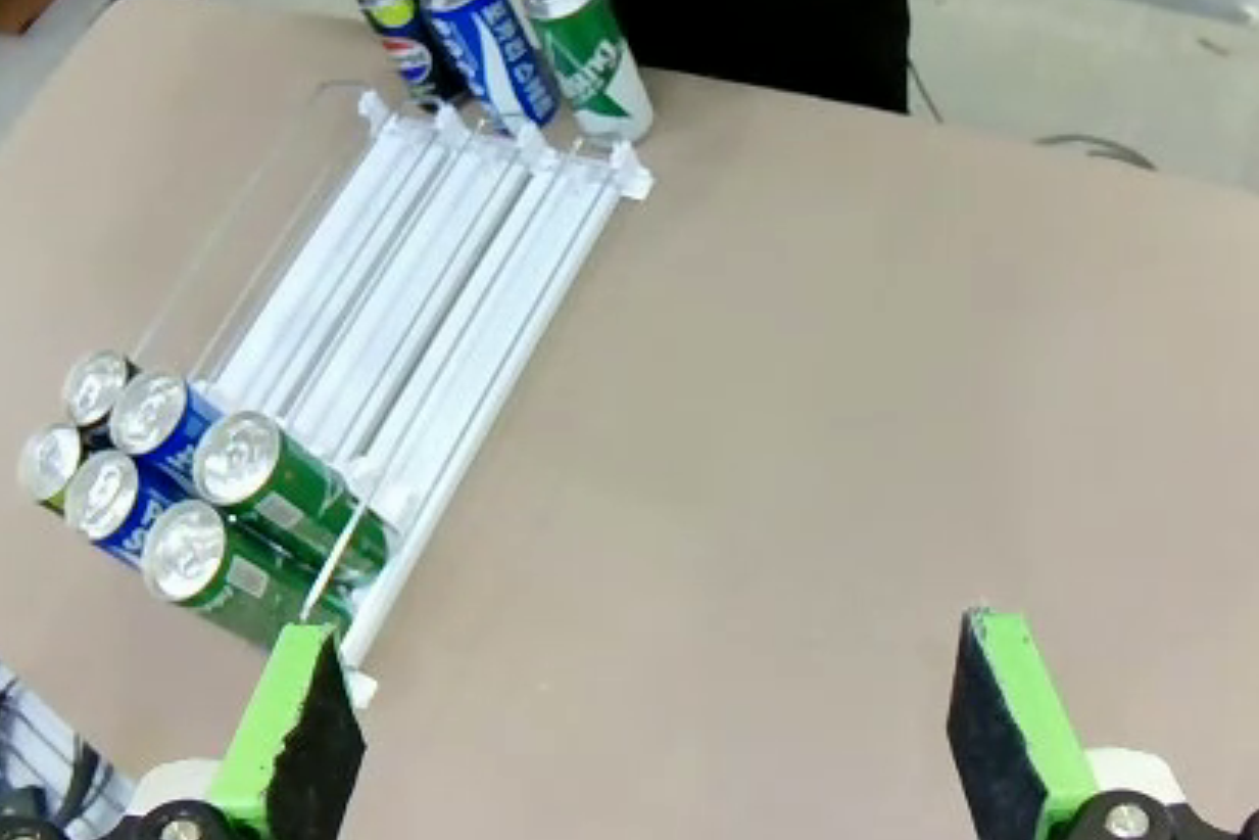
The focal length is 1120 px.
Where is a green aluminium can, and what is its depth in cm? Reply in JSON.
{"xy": [571, 10], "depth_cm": 65.4}
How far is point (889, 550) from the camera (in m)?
0.562
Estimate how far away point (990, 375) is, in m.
0.600
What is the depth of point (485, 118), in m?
0.798
